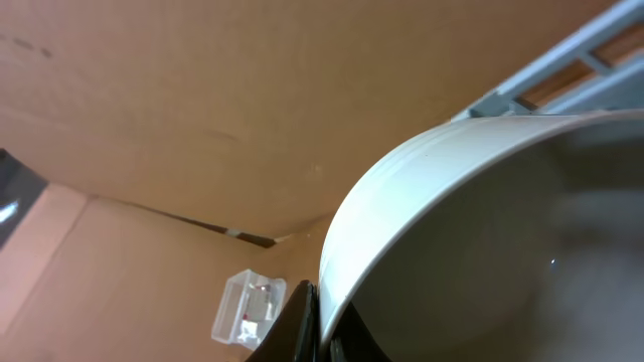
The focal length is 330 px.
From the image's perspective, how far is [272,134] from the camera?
50.6 cm

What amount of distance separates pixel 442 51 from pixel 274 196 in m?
0.500

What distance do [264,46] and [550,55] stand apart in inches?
10.27

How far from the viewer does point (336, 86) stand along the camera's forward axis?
0.387m

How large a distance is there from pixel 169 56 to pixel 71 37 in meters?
0.118

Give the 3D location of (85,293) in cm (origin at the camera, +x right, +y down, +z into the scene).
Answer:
(-76.6, 37.2, 105.7)

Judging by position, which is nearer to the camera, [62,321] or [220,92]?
[220,92]

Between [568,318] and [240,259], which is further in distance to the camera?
[240,259]

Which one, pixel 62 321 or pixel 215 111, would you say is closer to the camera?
pixel 215 111

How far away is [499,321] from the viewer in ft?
0.463

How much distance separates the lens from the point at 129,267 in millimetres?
1140

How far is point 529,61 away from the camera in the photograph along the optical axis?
0.302 metres

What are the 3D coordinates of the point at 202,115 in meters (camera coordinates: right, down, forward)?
(-0.175, -0.097, 0.489)

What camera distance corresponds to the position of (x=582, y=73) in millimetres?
229

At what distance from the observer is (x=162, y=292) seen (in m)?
1.161

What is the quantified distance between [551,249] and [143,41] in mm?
427

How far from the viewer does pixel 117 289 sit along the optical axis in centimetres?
110.2
